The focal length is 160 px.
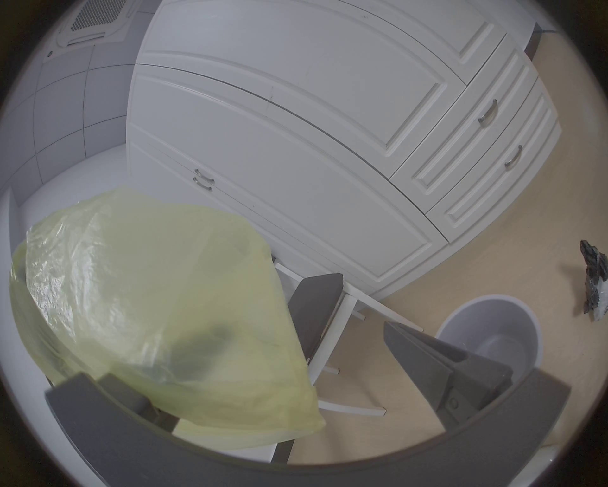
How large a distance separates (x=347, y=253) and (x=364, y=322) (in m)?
0.45

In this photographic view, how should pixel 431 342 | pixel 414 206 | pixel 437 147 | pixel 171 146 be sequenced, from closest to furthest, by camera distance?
pixel 431 342, pixel 437 147, pixel 414 206, pixel 171 146

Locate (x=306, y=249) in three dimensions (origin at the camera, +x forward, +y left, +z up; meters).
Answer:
(0.718, -0.011, -0.025)

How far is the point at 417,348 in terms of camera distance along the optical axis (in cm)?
5.7

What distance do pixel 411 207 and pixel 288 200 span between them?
1.417 ft

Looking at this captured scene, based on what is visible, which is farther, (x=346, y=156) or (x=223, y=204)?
(x=223, y=204)

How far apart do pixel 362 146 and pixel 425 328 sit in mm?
672

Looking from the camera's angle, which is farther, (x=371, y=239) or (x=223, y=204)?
(x=223, y=204)

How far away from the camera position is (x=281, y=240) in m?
0.72

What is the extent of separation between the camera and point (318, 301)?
445 millimetres

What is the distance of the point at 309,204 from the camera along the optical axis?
58.4 cm

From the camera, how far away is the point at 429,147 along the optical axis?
0.36 metres

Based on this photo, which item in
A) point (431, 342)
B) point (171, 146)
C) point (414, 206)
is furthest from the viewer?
point (171, 146)

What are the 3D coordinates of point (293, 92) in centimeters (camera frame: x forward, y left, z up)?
(37.0, 3.0, 43.6)

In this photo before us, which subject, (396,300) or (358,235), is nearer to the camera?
(358,235)

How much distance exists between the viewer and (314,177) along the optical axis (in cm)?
51.8

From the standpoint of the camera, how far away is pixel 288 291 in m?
0.92

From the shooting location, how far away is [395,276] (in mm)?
680

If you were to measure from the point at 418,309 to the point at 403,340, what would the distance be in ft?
2.29

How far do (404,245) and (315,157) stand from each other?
0.46 meters

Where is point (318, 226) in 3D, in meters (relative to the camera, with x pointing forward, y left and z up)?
(0.630, -0.057, 0.066)

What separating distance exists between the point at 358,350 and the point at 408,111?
98.9cm

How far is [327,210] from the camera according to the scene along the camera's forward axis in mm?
579
